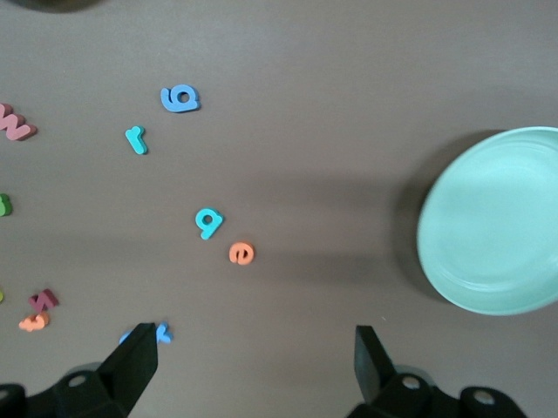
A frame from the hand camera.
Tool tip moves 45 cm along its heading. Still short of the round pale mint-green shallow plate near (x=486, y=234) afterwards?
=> no
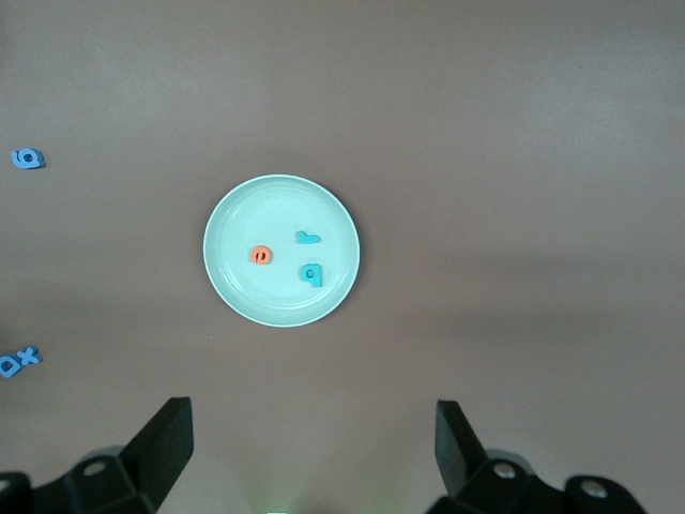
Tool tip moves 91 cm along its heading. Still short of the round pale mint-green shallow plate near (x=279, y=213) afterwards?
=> no
